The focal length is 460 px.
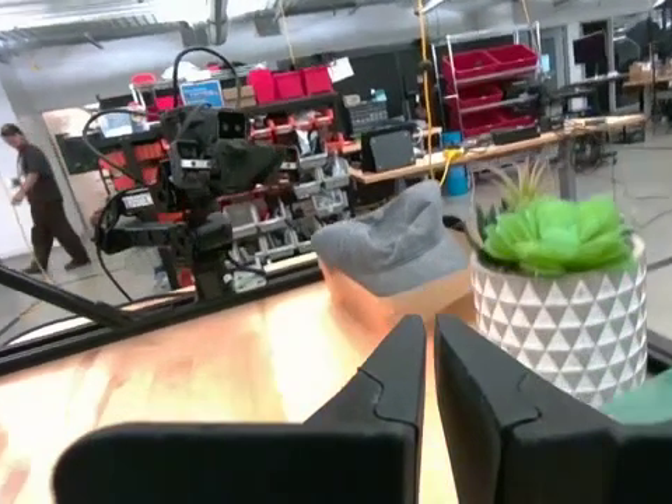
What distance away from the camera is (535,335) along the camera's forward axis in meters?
0.313

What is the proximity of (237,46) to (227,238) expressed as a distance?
16.848ft

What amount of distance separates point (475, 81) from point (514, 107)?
580 millimetres

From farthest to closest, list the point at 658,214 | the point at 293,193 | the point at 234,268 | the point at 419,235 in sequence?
the point at 658,214, the point at 293,193, the point at 234,268, the point at 419,235

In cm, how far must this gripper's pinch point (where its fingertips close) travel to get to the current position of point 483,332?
28.4

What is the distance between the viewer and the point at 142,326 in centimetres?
72.8

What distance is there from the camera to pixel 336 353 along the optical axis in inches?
20.82

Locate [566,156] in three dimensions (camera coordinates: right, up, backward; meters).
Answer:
(1.505, 0.627, -2.803)

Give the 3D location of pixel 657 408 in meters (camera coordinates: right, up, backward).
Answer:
(0.191, -0.093, -0.248)

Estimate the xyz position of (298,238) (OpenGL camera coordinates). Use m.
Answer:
(-0.193, 0.071, -2.476)

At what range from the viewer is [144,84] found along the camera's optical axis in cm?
428.8

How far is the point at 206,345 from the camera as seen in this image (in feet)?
2.088

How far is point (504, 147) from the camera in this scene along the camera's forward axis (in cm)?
249.5

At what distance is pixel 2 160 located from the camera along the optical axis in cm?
529.2

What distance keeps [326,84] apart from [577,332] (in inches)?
88.39

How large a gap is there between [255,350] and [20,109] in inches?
235.05

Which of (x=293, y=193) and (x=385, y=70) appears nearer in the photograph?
(x=293, y=193)

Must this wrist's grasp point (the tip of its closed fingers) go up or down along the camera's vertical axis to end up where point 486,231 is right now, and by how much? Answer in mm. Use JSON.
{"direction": "up", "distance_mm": 35}

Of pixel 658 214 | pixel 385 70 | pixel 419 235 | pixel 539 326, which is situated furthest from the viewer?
pixel 385 70

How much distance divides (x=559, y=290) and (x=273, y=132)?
2.158 metres

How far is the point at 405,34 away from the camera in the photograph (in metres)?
5.379

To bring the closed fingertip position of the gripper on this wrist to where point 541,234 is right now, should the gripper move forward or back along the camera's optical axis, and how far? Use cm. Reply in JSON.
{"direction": "forward", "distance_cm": 20.1}

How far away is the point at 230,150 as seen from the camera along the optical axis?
1.913 feet

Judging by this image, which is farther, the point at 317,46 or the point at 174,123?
the point at 317,46

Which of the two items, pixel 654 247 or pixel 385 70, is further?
pixel 385 70

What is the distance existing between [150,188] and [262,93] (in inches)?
67.62

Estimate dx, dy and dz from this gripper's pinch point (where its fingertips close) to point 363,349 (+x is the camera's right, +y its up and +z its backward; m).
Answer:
(0.012, -0.094, -0.417)
